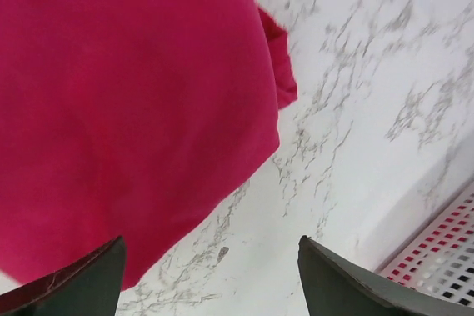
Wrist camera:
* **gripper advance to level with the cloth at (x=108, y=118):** 4.7 cm
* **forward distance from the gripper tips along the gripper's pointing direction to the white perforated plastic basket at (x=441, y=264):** 6.7 cm
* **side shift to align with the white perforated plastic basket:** 21.3 cm to the right
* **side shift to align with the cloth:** 4.7 cm to the left
